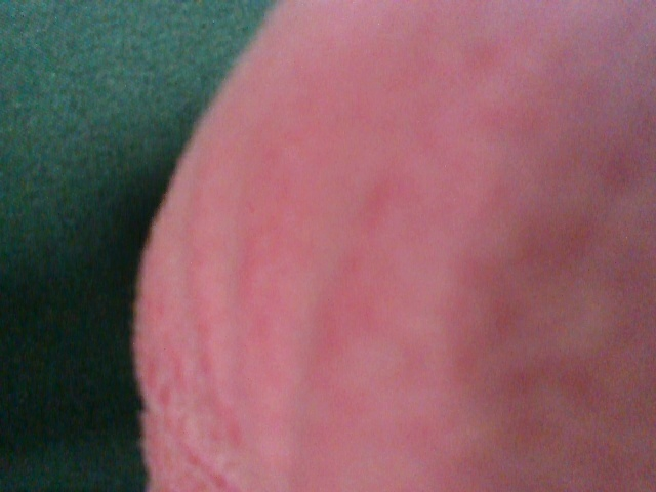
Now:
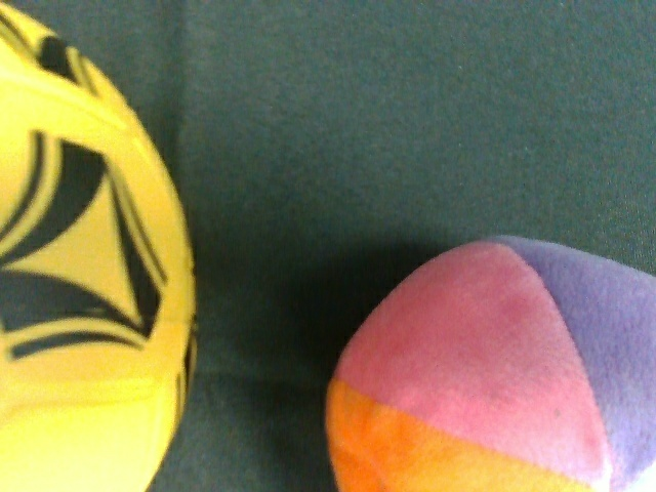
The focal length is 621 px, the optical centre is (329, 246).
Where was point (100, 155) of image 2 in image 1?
out of view
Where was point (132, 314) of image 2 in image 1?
out of view
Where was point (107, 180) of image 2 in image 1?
out of view
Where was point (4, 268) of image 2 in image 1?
out of view
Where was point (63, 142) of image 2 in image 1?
out of view
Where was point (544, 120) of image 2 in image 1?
out of view
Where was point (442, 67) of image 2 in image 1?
out of view
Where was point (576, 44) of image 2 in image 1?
out of view
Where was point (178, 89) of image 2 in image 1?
out of view
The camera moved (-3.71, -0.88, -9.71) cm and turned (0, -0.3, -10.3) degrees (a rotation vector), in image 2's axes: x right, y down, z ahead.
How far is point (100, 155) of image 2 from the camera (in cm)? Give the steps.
Same point in image 1: out of view, so can't triangulate
Depth by eye ≈ 13.2 cm
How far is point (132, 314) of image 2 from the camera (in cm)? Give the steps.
Same point in image 1: out of view, so can't triangulate
Depth by eye ≈ 13.0 cm
